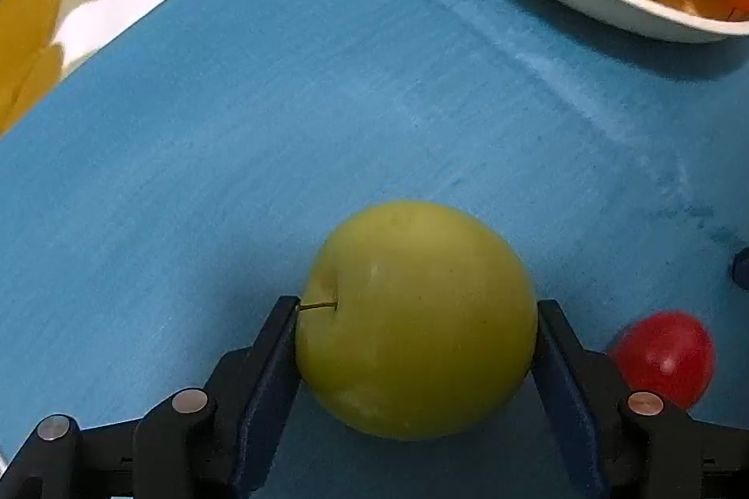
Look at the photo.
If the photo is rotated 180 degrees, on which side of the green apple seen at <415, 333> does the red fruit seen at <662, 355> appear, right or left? left
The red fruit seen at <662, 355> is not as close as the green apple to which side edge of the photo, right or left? left
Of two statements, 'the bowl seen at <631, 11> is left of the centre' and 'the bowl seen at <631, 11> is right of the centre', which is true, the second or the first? the second
